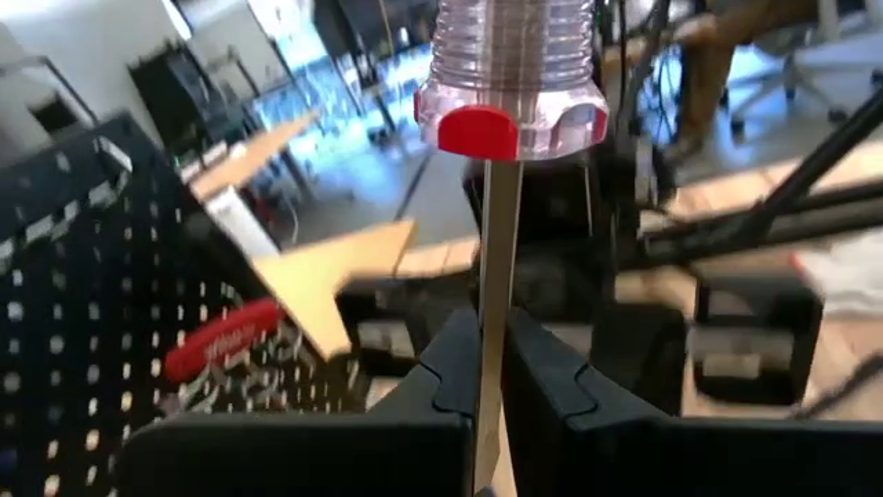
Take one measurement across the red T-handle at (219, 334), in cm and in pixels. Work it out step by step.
Actual size ~ 2.5 cm
Opposite edges: (211, 320), (230, 354)
Size in the image = sqrt((230 - 211)**2 + (354 - 320)**2) = 39 px
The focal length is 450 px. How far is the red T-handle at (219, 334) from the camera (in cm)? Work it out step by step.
Distance from the camera = focal length * actual size / size in the image = 450 * 2.5 / 39 = 28.8 cm
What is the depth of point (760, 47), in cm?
206.6
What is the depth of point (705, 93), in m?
2.145
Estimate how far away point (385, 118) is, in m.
4.366
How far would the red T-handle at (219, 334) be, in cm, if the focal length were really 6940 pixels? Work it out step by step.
Distance from the camera = focal length * actual size / size in the image = 6940 * 2.5 / 39 = 444.9 cm
